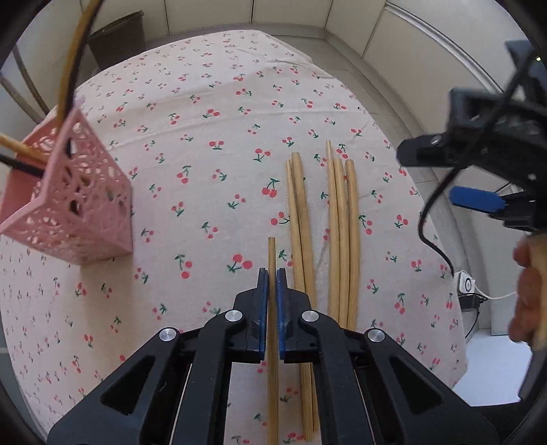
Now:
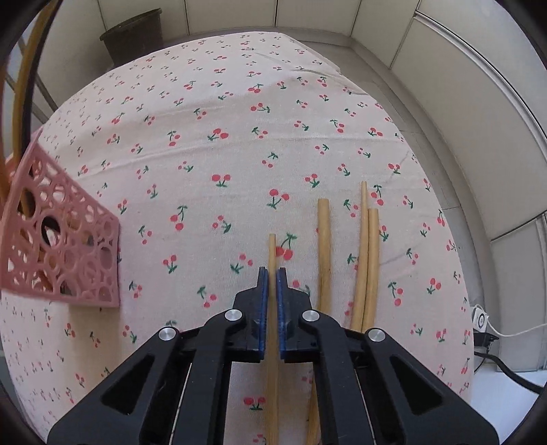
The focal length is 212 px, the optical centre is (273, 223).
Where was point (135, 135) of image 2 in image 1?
[140, 119]
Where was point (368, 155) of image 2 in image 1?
[333, 123]
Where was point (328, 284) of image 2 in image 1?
[306, 213]
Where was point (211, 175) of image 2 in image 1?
[208, 142]
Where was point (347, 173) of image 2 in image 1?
[316, 136]
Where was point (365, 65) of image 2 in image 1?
[340, 55]
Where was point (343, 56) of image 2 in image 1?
[317, 48]
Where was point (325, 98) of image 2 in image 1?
[297, 83]
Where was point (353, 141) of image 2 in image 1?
[320, 113]
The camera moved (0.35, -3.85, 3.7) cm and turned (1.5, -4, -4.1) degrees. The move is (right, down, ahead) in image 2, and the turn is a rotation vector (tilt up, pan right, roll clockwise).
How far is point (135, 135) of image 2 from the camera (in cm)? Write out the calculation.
In image 1: (140, 119)
Lens distortion: too large to triangulate
Depth by eye ≈ 15.8 cm
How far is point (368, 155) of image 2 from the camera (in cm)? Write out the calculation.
In image 1: (333, 123)
Lens distortion: too large to triangulate
Depth by eye ≈ 16.8 cm
